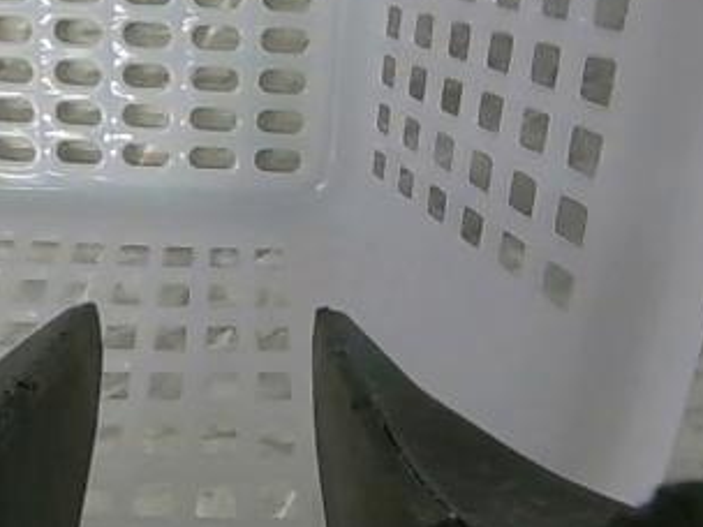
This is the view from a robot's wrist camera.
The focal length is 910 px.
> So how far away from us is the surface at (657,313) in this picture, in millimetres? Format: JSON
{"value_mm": 129}
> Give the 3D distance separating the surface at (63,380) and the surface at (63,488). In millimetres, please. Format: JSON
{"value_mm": 15}
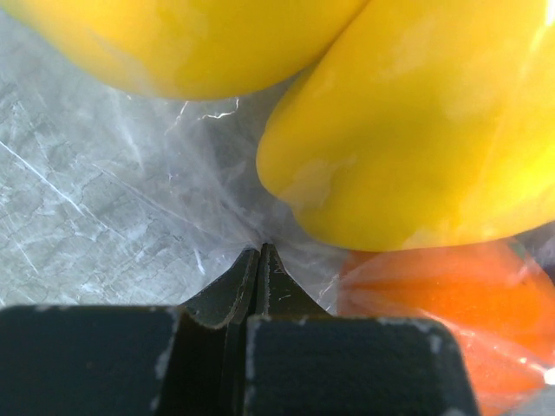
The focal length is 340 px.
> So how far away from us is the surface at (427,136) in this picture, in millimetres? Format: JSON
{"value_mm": 86}
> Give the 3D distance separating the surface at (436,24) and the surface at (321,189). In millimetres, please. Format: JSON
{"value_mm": 54}
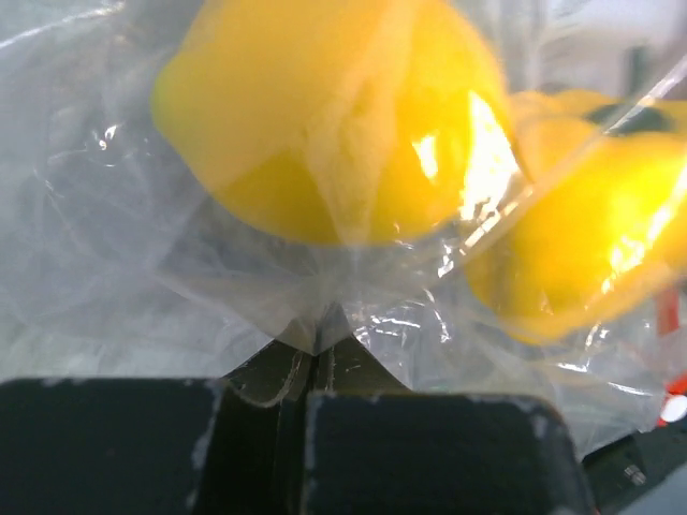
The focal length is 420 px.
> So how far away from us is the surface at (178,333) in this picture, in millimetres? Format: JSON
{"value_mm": 163}
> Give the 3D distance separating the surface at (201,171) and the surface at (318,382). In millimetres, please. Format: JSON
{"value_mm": 75}
